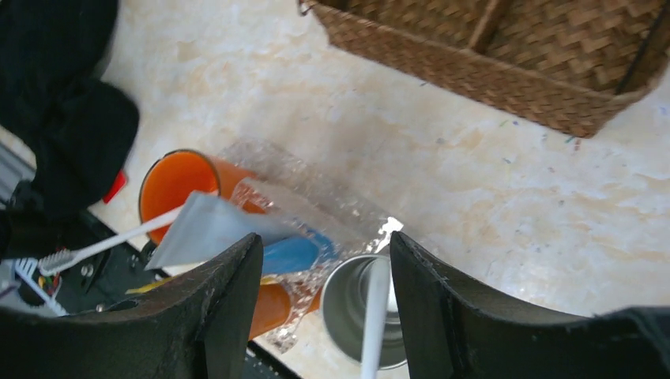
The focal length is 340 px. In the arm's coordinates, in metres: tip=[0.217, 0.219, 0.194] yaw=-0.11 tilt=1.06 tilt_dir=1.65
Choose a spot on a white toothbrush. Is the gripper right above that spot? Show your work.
White toothbrush: at (57, 262)
Going straight down, the gripper lands at: (389, 243)
Error right in the image ≈ -0.229 m
Error up in the image ≈ -0.017 m
Image right, in the arm's axes = (cos(yaw), sin(yaw)) = (cos(-0.11), sin(-0.11)) = (0.994, -0.110)
Image up, in the arm's axes = (-sin(yaw), cos(yaw)) = (0.110, 0.994)
Move = error right × image right + error up × image up = -0.229 × (0.994, -0.110) + (-0.017) × (0.110, 0.994) = (-0.229, 0.008) m
New position = tip + move = (0.217, 0.219) + (-0.229, 0.008) = (-0.012, 0.227) m
Length of the move = √((-0.229)² + 0.008²) = 0.229 m
Lined up (within 0.02 m)? 0.229 ≥ 0.02, so no
